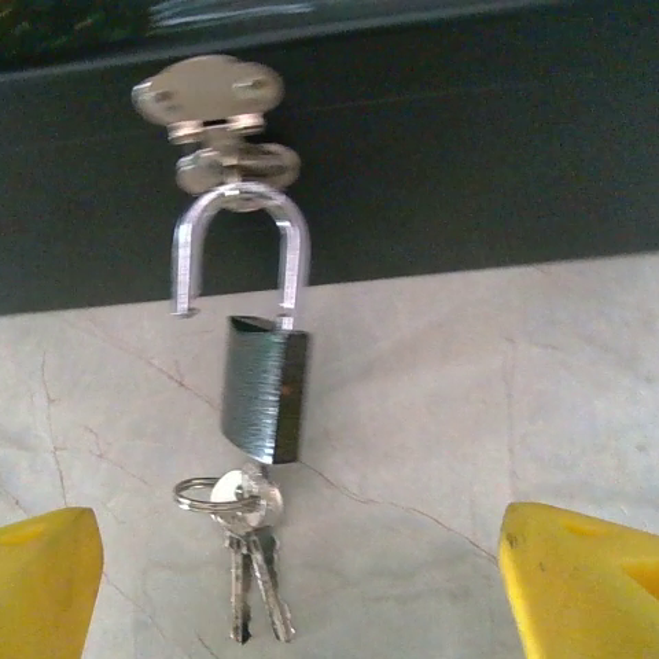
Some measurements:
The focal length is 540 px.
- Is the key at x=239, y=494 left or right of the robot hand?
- left
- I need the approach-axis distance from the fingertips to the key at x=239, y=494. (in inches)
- approx. 1.5 inches
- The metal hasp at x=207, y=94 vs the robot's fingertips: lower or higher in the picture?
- higher
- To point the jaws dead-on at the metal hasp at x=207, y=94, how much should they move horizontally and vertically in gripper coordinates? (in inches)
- 0.6 inches left; 2.7 inches up
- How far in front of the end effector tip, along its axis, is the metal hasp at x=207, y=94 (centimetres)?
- approx. 3.0 centimetres
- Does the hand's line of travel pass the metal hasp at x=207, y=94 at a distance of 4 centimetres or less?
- no
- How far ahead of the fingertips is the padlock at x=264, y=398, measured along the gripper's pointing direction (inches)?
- approx. 1.2 inches
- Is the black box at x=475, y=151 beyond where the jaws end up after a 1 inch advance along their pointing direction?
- yes
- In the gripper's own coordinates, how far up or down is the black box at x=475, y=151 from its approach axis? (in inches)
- 2.2 inches up
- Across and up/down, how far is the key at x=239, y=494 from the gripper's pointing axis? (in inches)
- 0.6 inches left; 1.0 inches down
